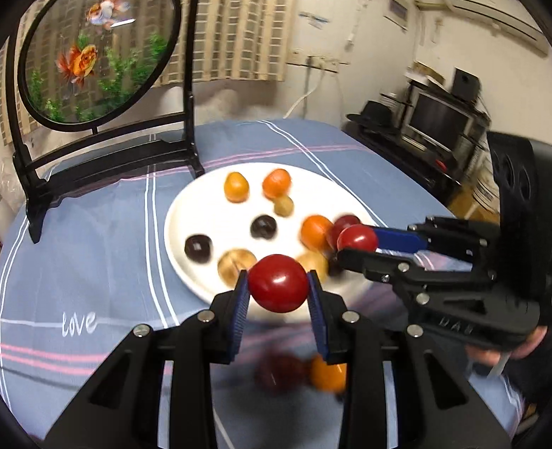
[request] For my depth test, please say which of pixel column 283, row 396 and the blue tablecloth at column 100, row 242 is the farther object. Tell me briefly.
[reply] The blue tablecloth at column 100, row 242, it's more distant.
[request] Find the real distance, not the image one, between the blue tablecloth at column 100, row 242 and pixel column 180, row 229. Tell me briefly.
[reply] Straight line: 12.4 centimeters.
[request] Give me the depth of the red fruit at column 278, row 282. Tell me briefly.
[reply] About 10.3 centimeters.
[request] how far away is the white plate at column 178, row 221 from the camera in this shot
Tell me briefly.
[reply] I'd estimate 23.9 centimeters.
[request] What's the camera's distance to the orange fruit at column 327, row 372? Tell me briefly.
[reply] Approximately 13.3 centimeters.
